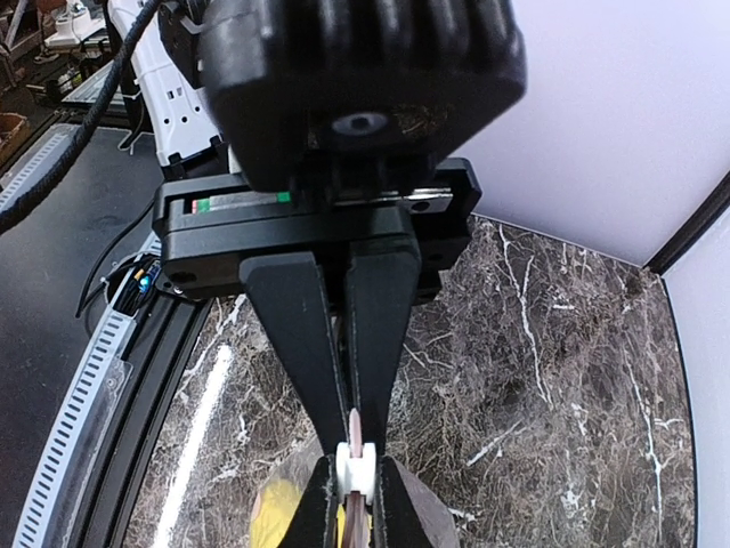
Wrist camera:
Estimate depth: point x=144, y=258. (Unit: centimeters) Format: JSON
Answer:
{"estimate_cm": 46.1}
What's the z-distance of point x=558, y=160 from the camera in centimeters? Format: JSON
Answer:
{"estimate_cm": 51.7}
Find the distance between point x=578, y=239 and the camera. (Unit: centimeters) Format: JSON
Answer:
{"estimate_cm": 62.2}
So which is further, point x=178, y=532 or point x=412, y=408? Format: JSON
Answer:
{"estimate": "point x=412, y=408"}
How far does point x=635, y=67 lie from the point of view of this shot in centimeters? Format: JSON
Answer:
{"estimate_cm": 37.3}
Next, the distance between point x=144, y=258 and point x=558, y=160. (Unit: centimeters) Format: JSON
Answer:
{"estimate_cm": 60.4}
What's the camera's distance to point x=502, y=464 in centimeters? Format: JSON
Answer:
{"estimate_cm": 37.2}
